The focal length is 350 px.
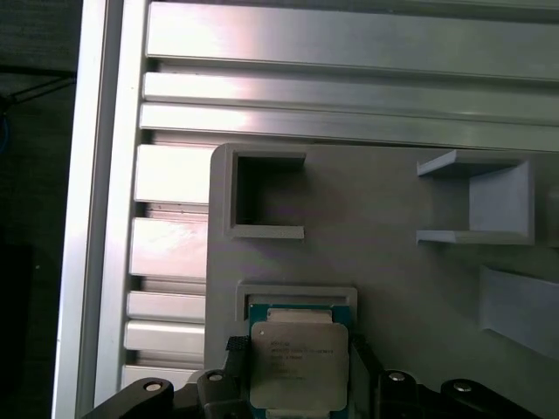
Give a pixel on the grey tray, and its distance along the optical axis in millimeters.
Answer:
(393,289), 177 millimeters

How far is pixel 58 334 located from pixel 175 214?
0.296ft

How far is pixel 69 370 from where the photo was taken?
185 mm

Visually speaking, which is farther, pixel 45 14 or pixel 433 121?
pixel 45 14

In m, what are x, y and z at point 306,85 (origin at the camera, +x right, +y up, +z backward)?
(0.015, 0.070, -0.189)

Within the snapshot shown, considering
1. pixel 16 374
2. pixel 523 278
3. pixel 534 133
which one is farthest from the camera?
pixel 16 374

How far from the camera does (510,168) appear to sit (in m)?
0.15

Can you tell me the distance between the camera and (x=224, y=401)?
9.6cm

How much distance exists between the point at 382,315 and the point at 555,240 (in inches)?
3.84

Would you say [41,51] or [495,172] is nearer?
[495,172]

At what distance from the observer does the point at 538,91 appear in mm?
187

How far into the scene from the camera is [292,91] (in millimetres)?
189

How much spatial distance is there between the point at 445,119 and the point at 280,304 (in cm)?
13.2

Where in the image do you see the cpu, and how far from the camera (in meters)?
(299, 367), 0.148 meters

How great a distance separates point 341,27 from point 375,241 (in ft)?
0.39

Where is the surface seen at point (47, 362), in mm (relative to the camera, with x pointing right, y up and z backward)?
(-687, -447, -1022)

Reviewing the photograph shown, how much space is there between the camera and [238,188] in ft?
0.48

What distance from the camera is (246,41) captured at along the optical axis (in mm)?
189

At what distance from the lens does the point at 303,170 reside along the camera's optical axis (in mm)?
179
